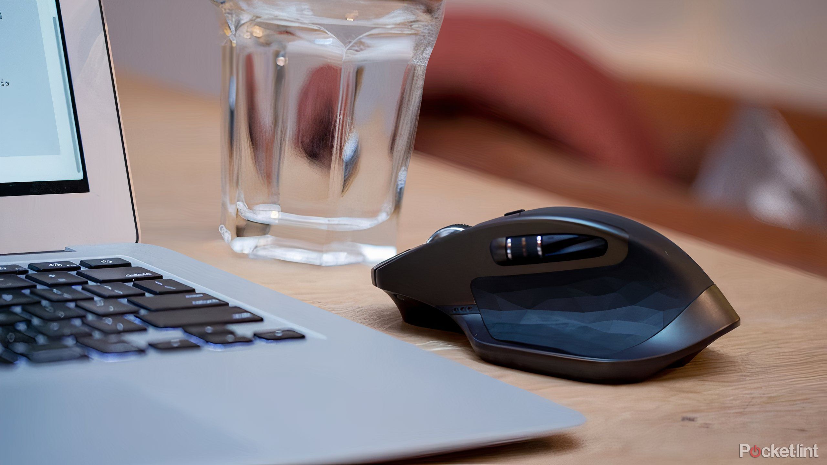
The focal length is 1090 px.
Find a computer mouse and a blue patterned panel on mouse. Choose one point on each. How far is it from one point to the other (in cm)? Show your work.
Computer mouse: at (560, 294), depth: about 34.2 cm
Blue patterned panel on mouse: at (585, 304), depth: about 33.9 cm
Offset across the image: about 0.8 cm
Depth offset = 34.2 - 33.9 = 0.3 cm
Distance = sqrt(offset across the image^2 + depth offset^2) = sqrt(0.8^2 + 0.3^2) = 0.9 cm
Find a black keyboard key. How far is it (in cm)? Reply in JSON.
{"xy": [200, 317], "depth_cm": 29.7}
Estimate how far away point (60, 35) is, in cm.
40.0
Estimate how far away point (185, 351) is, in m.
0.28
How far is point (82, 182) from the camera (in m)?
0.40
